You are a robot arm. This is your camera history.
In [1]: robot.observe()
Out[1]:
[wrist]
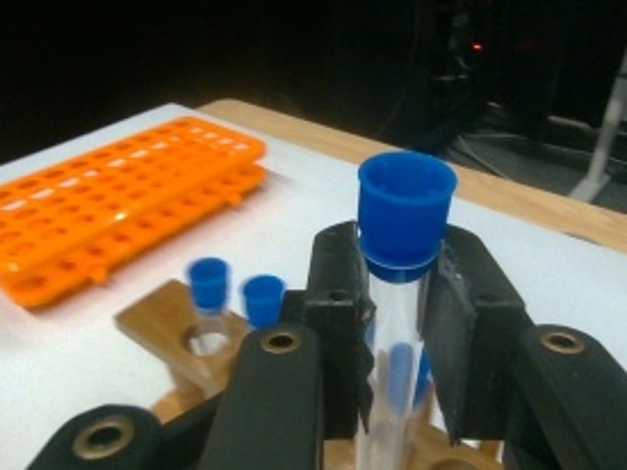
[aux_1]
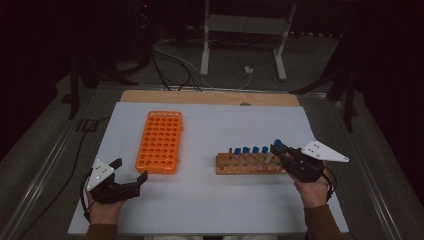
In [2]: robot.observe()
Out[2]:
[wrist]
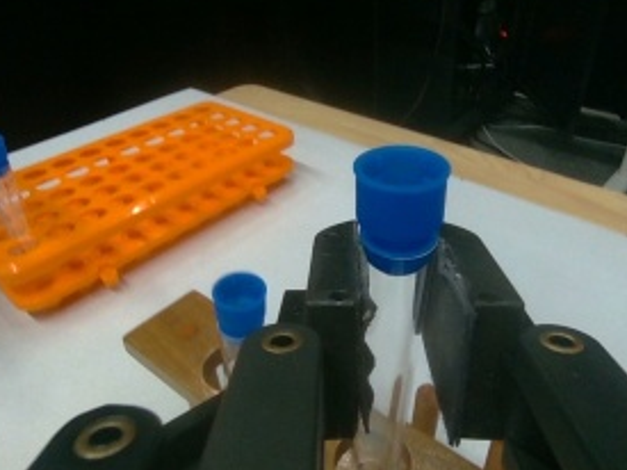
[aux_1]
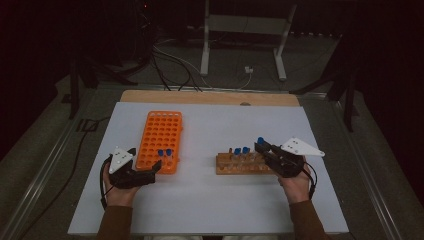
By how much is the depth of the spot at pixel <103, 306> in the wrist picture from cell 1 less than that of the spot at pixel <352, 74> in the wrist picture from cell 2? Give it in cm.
125

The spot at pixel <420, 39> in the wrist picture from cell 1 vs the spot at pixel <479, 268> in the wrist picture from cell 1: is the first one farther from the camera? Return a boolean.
True

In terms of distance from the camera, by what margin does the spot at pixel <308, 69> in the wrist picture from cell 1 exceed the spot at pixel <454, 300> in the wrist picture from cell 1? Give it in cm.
159

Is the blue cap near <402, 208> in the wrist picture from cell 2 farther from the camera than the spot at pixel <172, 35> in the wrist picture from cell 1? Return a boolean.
False

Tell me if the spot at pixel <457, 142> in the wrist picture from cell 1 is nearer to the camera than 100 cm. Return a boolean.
False

